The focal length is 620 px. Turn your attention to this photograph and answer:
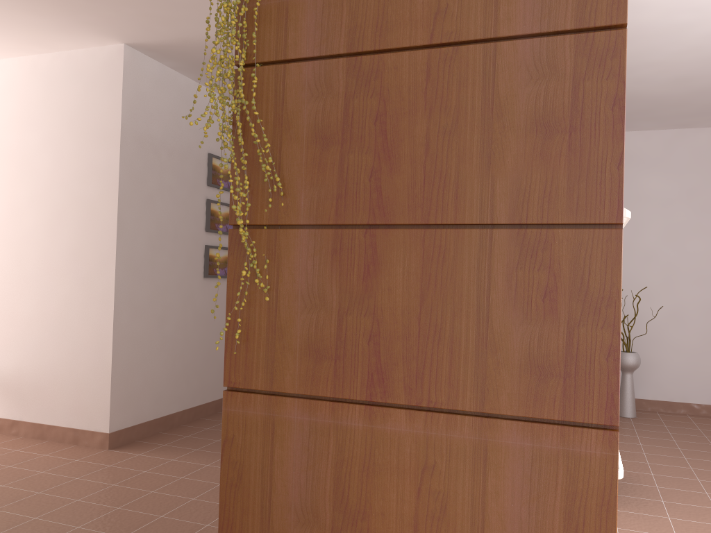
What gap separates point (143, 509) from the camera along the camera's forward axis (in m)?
2.82

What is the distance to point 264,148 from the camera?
4.92 feet

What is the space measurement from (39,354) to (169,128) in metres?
1.72

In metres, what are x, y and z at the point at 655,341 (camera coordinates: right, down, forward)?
(2.65, 0.66, 5.44)

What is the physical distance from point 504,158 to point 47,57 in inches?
148

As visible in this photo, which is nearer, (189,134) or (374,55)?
(374,55)

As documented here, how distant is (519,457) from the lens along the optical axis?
1272mm

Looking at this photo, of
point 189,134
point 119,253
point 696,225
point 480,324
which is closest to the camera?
point 480,324

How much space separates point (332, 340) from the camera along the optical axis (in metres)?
1.42

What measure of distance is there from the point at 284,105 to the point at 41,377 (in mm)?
3271

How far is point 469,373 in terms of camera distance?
1312 mm

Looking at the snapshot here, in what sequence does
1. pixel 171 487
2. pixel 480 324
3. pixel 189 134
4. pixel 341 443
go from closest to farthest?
pixel 480 324
pixel 341 443
pixel 171 487
pixel 189 134

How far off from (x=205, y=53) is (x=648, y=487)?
10.4 feet

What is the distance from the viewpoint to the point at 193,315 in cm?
455

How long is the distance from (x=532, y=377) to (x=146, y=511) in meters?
2.19

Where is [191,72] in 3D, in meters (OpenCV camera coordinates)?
(-1.15, -1.36, 4.32)

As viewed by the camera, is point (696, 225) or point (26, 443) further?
point (696, 225)

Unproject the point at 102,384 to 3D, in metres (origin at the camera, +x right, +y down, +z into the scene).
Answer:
(-1.55, 0.73, 3.78)

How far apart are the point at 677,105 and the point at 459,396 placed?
4.37 meters

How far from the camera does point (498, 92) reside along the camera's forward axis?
131 centimetres

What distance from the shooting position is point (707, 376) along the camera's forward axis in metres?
5.30

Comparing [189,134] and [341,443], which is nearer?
[341,443]

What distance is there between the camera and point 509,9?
1307mm
